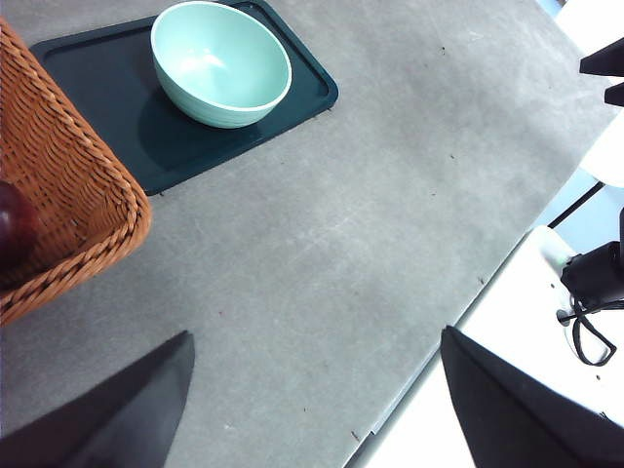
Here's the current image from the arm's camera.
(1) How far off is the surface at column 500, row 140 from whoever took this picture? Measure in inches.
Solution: Around 23.6 inches.
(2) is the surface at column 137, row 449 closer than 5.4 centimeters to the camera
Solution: No.
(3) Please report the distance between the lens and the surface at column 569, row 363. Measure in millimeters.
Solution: Around 474 millimeters.
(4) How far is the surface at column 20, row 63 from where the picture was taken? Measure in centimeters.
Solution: Around 29.8 centimeters.
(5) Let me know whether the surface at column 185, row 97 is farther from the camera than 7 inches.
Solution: Yes.
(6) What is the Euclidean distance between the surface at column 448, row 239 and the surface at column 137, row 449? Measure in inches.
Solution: Around 16.8 inches.
